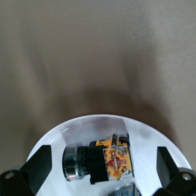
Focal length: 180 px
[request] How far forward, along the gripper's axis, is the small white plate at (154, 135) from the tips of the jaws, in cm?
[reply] 2
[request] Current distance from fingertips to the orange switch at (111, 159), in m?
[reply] 0.01
